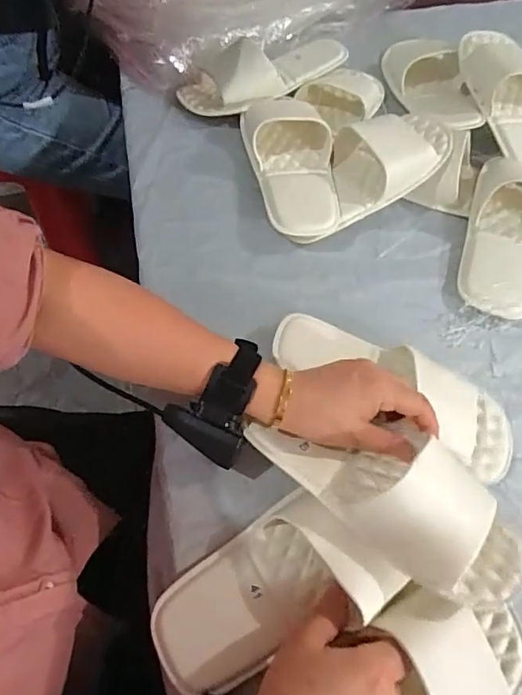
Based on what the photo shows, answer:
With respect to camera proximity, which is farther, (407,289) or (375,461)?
(407,289)

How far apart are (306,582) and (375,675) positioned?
0.278ft

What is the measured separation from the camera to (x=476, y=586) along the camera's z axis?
14.75 inches

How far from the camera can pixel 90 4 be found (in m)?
0.66

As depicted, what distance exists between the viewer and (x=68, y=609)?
38.0 centimetres

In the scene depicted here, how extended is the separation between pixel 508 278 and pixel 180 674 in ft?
1.57

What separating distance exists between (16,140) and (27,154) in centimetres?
3.1

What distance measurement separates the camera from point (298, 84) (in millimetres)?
641

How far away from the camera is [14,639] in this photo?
332mm

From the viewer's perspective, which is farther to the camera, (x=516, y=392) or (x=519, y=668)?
(x=516, y=392)

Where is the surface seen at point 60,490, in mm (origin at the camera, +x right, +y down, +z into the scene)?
(-183, 129, 458)

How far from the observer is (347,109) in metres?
0.68

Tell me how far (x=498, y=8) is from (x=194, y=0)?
1.756ft

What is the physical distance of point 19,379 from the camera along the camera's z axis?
1.14 metres

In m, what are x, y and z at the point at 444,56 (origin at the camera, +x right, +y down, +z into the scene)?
(0.254, -0.407, 0.696)

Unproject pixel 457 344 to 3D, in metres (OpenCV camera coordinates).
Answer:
(0.202, -0.005, 0.541)

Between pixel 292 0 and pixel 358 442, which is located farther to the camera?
pixel 292 0

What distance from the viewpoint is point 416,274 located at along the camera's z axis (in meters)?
0.57

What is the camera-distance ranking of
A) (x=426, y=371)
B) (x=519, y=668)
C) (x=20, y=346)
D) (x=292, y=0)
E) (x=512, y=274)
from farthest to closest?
(x=292, y=0) > (x=512, y=274) > (x=426, y=371) > (x=519, y=668) > (x=20, y=346)

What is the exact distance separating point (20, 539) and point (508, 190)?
2.065ft

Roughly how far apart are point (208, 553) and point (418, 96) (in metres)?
0.64

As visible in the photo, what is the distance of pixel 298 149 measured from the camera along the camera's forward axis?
1.983 feet

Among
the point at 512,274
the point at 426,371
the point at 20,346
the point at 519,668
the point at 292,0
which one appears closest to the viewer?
the point at 20,346
